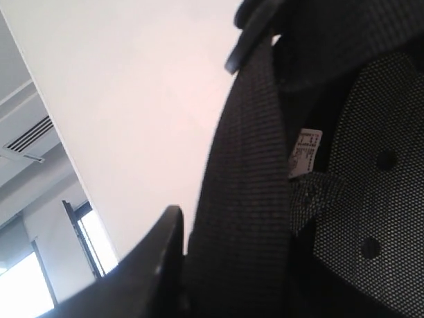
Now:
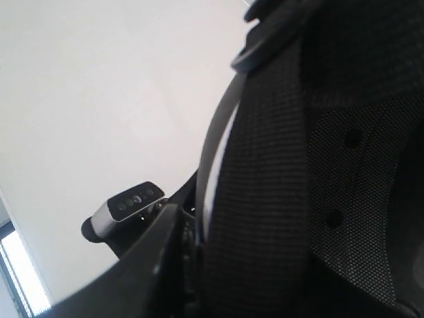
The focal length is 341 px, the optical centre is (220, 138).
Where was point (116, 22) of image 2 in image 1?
[188, 16]
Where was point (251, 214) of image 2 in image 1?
moved
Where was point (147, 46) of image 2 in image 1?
[220, 38]
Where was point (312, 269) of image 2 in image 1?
on the gripper
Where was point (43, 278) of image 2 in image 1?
hidden
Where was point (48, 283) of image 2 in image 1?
hidden
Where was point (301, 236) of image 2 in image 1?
on the gripper
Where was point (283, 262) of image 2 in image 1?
on the gripper
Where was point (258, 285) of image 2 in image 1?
on the gripper
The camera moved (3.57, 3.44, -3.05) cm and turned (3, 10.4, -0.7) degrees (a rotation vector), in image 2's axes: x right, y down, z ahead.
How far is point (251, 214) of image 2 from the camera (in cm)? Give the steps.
In image 1: it moved, so can't triangulate
Depth ≈ 7.3 cm
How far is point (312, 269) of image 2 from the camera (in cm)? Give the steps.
In image 1: it moves with the camera, so can't triangulate
Depth ≈ 7.7 cm
